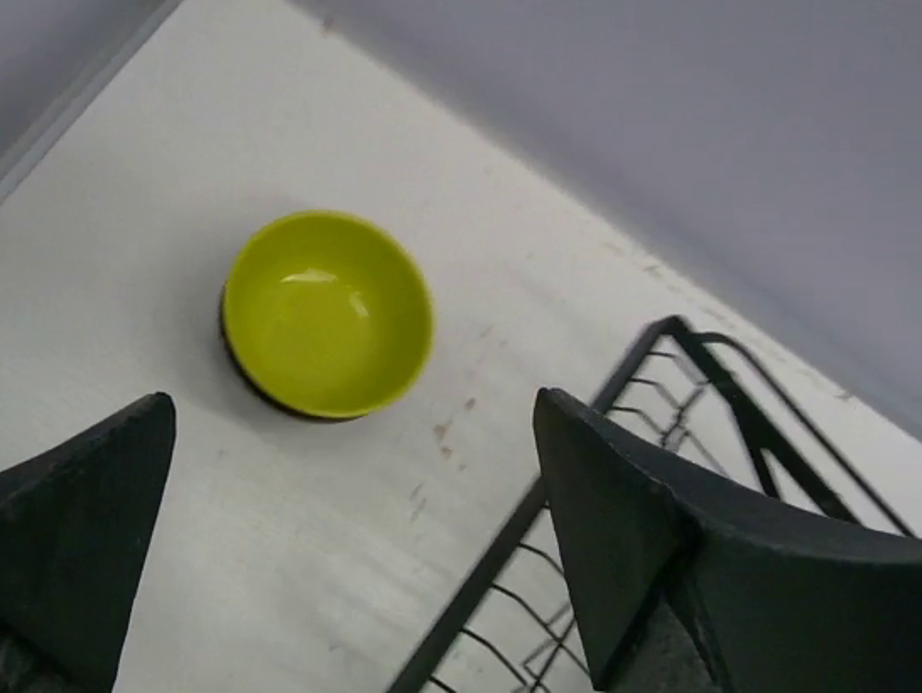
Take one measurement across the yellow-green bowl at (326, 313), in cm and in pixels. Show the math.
Real size ≈ 11.5 cm
Edges: (250, 239), (404, 393)
Apparent size = sqrt((404 - 250)^2 + (393 - 239)^2) = 218 px
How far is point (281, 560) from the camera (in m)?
0.37
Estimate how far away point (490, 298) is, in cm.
47.8
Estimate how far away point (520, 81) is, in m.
0.50
